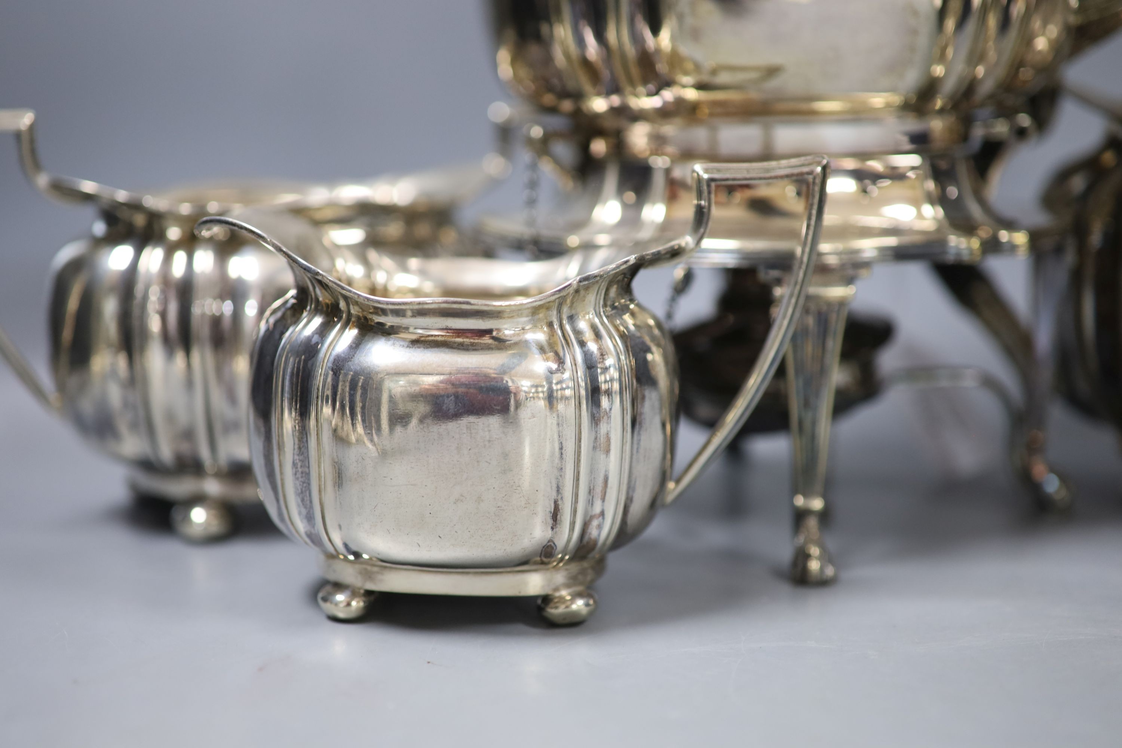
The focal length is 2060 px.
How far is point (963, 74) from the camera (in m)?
0.504
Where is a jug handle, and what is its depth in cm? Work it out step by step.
Location: (785, 307)
Edges: (674, 499), (782, 163)
Apparent span = sqrt((782 - 674)^2 + (499 - 163)^2) = 353 px
Actual span: about 8.0 cm
Distance = focal length * actual span / apparent span = 2060 * 8.0 / 353 = 46.7 cm
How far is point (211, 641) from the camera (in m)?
0.462
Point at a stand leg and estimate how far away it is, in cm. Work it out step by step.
Location: (814, 418)
Edges: (805, 582), (822, 277)
Apparent span = sqrt((822 - 805)^2 + (582 - 277)^2) = 305 px
Actual span: about 7.3 cm
Distance = focal length * actual span / apparent span = 2060 * 7.3 / 305 = 49.3 cm
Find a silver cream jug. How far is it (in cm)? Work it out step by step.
Location: (485, 413)
Edges: (260, 484), (799, 305)
Apparent span = sqrt((799 - 260)^2 + (484 - 305)^2) = 568 px
Actual span: about 12.4 cm
Distance = focal length * actual span / apparent span = 2060 * 12.4 / 568 = 45.0 cm
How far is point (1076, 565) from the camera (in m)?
0.510
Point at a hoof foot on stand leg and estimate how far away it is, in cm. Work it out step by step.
Location: (811, 556)
Edges: (807, 520), (815, 583)
Apparent span = sqrt((815 - 807)^2 + (583 - 520)^2) = 64 px
Actual span: about 1.5 cm
Distance = focal length * actual span / apparent span = 2060 * 1.5 / 64 = 48.3 cm
